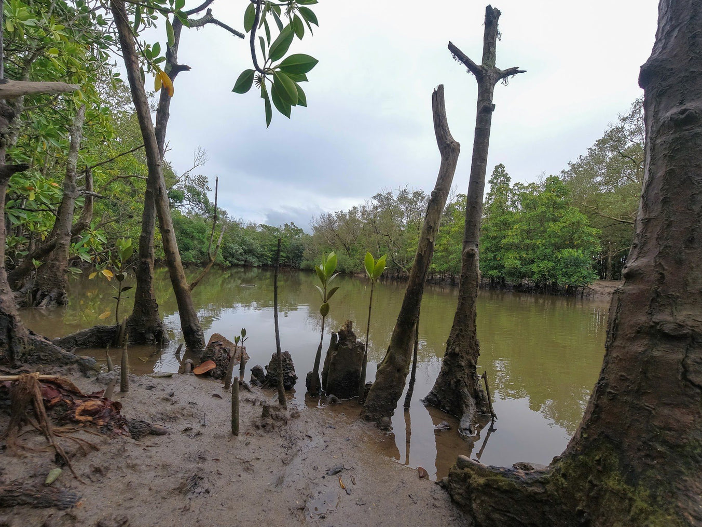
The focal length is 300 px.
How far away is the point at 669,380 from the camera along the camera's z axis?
1.26 metres

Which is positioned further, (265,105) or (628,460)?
(628,460)

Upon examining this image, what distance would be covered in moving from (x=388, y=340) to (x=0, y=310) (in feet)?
20.2

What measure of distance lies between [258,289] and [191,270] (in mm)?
18785

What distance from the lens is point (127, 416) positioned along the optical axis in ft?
8.15

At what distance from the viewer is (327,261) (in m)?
3.56

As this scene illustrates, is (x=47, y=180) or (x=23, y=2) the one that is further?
(x=47, y=180)

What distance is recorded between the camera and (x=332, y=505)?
1.99 metres

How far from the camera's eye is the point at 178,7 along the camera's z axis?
126 centimetres

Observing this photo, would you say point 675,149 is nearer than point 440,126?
Yes

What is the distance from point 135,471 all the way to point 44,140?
161 inches

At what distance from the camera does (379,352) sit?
6.25 m

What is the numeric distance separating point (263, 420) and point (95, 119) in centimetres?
527

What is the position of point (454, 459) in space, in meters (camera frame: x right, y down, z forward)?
(1.00, 1.90, 2.91)

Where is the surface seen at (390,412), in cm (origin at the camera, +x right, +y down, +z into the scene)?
(44, 168, 336)

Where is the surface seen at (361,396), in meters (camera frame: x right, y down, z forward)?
(0.13, 1.71, 3.84)

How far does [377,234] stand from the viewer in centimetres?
3205

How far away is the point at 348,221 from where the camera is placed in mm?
35999

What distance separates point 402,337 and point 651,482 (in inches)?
85.3

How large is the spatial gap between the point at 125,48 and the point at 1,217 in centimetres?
342

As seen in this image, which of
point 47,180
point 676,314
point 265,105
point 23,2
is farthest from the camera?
point 47,180

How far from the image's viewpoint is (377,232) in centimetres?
3211

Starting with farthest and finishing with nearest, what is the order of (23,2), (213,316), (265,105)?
(213,316), (23,2), (265,105)
